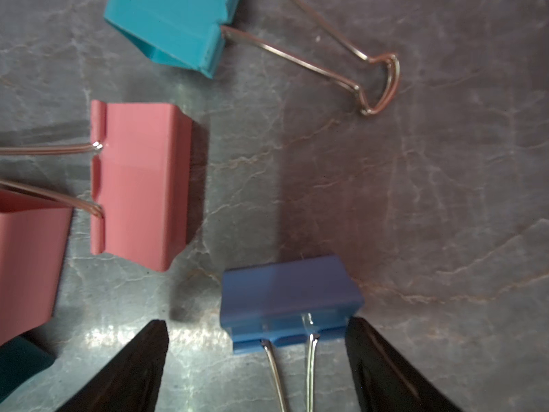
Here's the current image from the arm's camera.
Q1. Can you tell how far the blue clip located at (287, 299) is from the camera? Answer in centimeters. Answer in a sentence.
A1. Seen from the camera, the blue clip located at (287, 299) lies at a depth of 8 cm.

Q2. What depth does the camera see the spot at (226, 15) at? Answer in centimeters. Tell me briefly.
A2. The spot at (226, 15) sits 7 cm from the camera.

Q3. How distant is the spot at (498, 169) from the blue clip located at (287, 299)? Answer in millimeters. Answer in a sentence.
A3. The Euclidean distance from the blue clip located at (287, 299) to the spot at (498, 169) measures 104 mm.

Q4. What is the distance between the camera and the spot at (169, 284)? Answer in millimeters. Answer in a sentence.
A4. Seen from the camera, the spot at (169, 284) lies at a depth of 100 mm.

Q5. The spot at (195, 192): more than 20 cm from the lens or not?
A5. nope

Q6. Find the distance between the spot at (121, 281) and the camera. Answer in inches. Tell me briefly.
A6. The depth of the spot at (121, 281) is 4 in.

